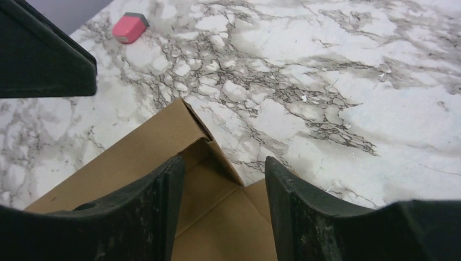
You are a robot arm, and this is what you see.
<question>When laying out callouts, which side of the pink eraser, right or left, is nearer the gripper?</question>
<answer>right</answer>
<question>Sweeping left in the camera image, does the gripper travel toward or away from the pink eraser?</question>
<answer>toward</answer>
